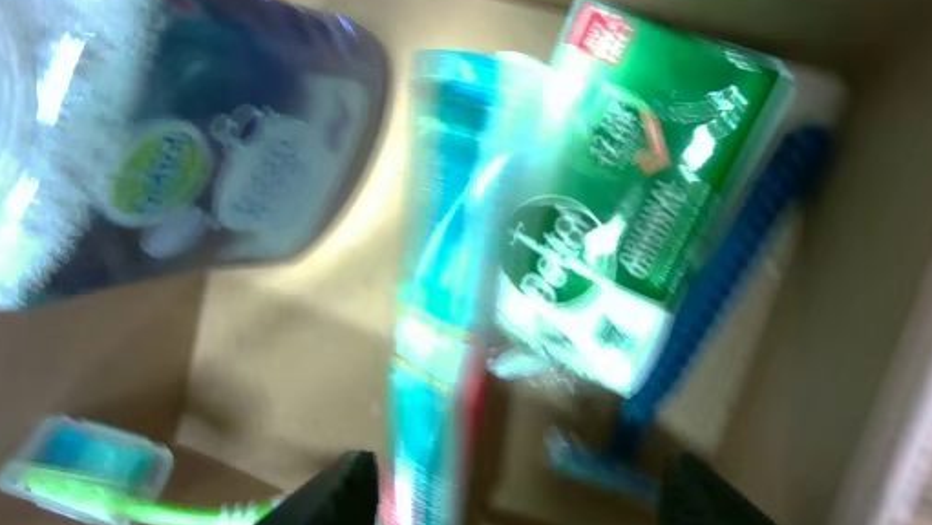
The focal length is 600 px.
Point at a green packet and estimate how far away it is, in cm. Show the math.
Position in the image: (666, 101)
Endpoints: (557, 364), (689, 32)
Apparent size = √((689 − 557)² + (364 − 32)²) = 357 px
Actual size ≈ 8.8 cm
Depth = focal length × actual size ÷ apparent size = 600 × 8.8 ÷ 357 = 14.8 cm
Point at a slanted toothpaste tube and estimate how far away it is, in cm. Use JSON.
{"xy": [474, 86], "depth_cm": 11.4}
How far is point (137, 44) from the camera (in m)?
0.10
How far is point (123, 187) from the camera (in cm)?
11.0
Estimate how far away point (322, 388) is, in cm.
20.7
